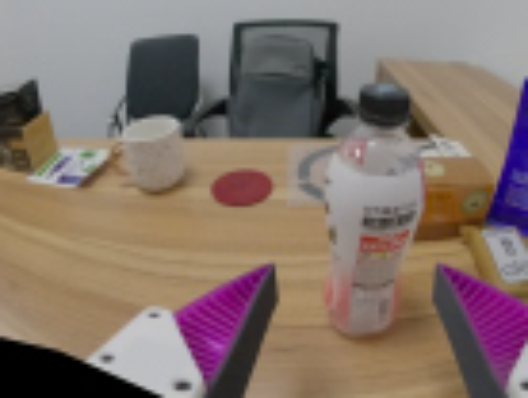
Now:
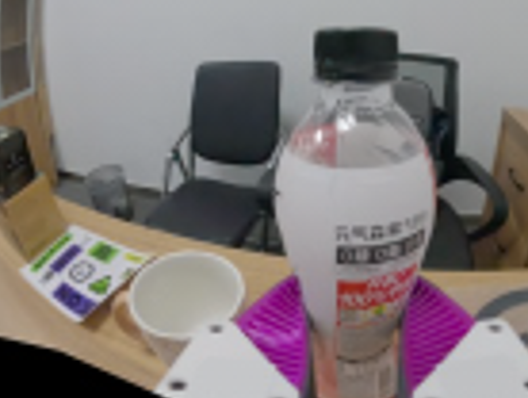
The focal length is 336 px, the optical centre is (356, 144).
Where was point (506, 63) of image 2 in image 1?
[390, 25]
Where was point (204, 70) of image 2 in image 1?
[137, 46]
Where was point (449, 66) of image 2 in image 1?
[331, 28]
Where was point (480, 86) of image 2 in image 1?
[366, 45]
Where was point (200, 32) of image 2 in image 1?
[132, 14]
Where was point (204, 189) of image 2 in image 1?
hidden
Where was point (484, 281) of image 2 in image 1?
[318, 143]
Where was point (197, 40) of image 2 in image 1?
[129, 21]
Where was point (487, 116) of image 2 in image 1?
[375, 70]
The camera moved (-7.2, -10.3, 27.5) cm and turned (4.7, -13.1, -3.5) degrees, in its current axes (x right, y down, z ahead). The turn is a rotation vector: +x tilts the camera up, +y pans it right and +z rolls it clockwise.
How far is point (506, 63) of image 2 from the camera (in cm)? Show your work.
Same point in image 1: (390, 25)
Lens distortion: too large to triangulate
Depth by eye ~ 129.9 cm
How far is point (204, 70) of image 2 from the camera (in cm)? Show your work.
Same point in image 1: (137, 46)
Lens distortion: too large to triangulate
Depth by eye ~ 119.1 cm
